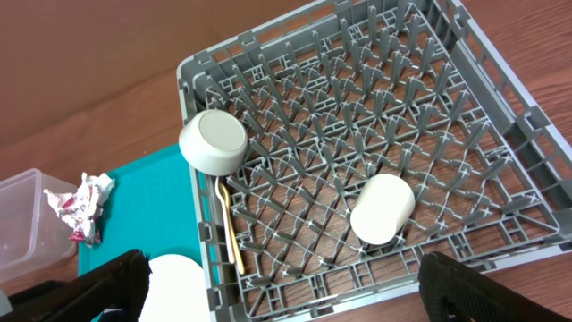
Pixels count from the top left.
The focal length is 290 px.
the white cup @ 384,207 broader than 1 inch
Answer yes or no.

yes

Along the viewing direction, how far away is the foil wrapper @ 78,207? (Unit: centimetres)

57.0

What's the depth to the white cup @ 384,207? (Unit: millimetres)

352

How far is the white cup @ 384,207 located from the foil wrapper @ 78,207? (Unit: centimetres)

57.4

